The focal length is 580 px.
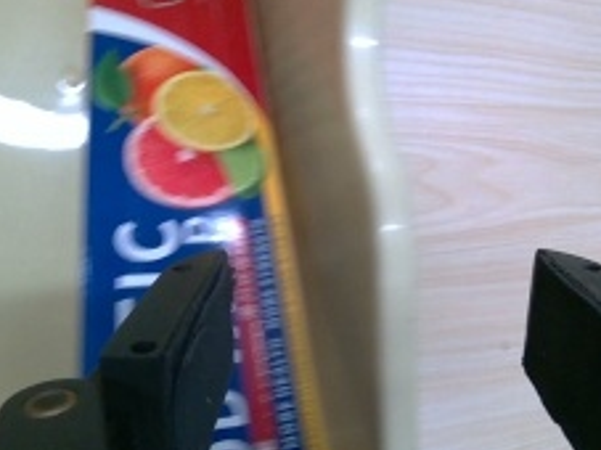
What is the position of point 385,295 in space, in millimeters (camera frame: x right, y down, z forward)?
(20, 17, 133)

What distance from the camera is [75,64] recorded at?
253mm

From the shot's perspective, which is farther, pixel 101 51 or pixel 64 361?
pixel 64 361

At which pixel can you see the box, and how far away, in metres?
(184, 138), 0.160 metres

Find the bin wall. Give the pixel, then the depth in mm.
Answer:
(353, 205), 142 mm

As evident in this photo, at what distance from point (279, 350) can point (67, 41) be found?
182 millimetres

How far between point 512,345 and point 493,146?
0.12 meters

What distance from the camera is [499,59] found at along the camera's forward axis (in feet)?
1.05

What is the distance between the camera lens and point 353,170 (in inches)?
5.59

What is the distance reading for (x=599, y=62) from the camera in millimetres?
343

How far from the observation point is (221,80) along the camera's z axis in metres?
0.17

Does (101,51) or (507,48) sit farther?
(507,48)

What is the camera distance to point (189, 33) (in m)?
0.18

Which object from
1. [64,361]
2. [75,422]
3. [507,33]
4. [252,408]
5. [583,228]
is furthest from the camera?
[583,228]

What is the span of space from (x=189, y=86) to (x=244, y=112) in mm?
18

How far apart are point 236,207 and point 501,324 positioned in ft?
0.75

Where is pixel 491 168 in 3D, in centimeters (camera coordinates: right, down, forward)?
(10.8, -3.2, 32.2)

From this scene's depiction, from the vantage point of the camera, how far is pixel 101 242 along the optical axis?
5.73 inches

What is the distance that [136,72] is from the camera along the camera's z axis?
16.7cm
